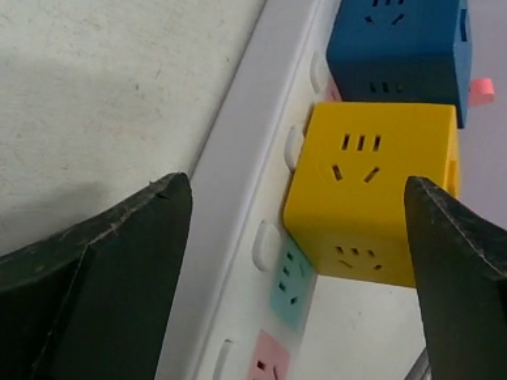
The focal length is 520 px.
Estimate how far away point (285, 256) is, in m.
0.204
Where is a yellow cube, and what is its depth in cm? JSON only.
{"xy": [363, 146], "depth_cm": 20.8}
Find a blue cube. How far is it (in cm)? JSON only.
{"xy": [400, 42], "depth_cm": 23.4}
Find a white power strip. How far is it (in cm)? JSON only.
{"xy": [221, 312], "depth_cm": 16.1}
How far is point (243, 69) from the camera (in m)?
0.223
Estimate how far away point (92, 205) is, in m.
0.150
